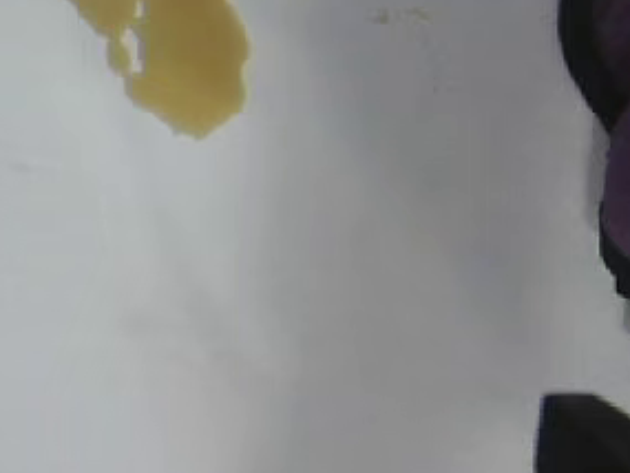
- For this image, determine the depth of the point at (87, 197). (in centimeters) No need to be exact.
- Approximately 34cm
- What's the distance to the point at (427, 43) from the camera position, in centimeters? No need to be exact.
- Approximately 28cm
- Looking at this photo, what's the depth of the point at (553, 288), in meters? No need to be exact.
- Approximately 0.28m
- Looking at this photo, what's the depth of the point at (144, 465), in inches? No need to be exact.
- Approximately 14in
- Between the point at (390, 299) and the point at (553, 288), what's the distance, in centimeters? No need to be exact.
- Approximately 4cm
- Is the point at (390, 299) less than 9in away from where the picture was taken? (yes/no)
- No
